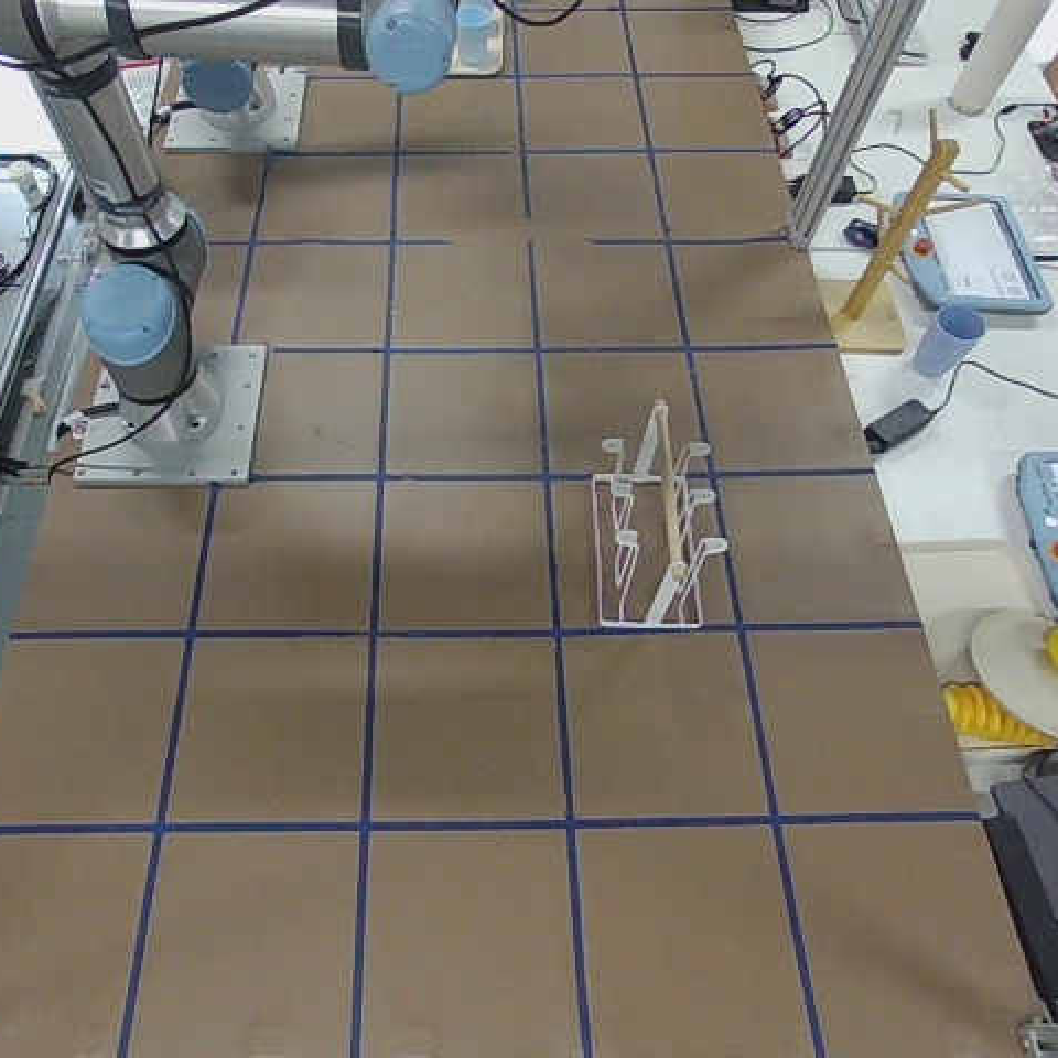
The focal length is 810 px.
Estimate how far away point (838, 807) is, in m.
0.951
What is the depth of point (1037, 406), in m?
1.329
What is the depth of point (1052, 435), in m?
1.300
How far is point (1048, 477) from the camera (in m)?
1.218
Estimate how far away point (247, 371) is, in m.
1.259
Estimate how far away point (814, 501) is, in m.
1.154
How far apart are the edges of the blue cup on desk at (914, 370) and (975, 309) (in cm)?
12.6
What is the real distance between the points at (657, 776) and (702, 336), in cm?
70.6
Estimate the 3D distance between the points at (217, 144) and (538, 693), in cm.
120.0
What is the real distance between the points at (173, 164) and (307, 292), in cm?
43.3
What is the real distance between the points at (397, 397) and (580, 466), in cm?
30.0
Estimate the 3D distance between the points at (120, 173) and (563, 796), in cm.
91.4
